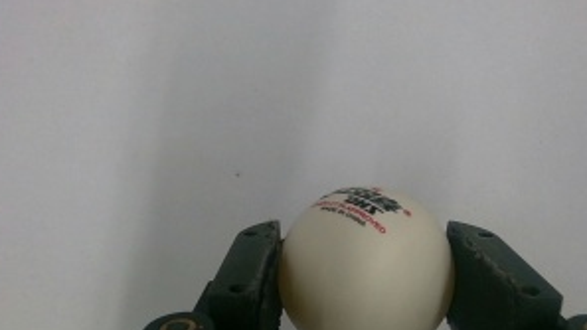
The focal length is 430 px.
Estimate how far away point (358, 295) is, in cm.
7.1
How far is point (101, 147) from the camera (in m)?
0.166
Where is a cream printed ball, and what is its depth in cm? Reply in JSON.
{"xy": [366, 275], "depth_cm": 7.0}
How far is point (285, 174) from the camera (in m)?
0.155
